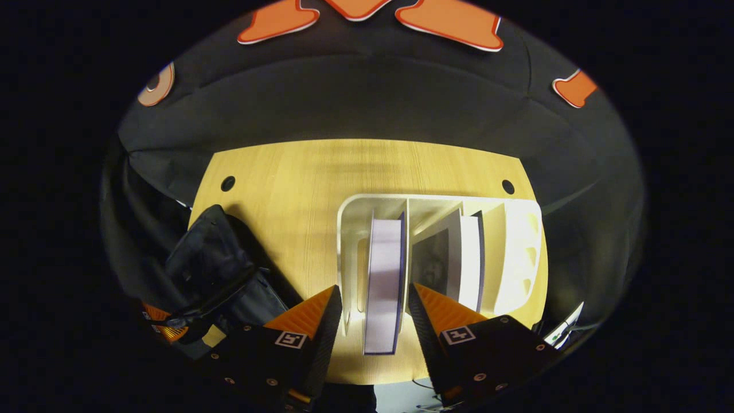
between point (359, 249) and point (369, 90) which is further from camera point (359, 249)
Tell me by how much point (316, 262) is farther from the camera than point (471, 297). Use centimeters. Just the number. 22.2
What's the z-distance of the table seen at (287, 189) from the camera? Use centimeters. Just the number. 40.8
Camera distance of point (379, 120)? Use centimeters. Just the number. 36.5
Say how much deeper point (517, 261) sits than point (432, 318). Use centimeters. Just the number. 13.3
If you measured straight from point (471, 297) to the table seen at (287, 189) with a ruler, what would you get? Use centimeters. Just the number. 43.0
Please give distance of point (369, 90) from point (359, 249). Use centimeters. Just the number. 35.1
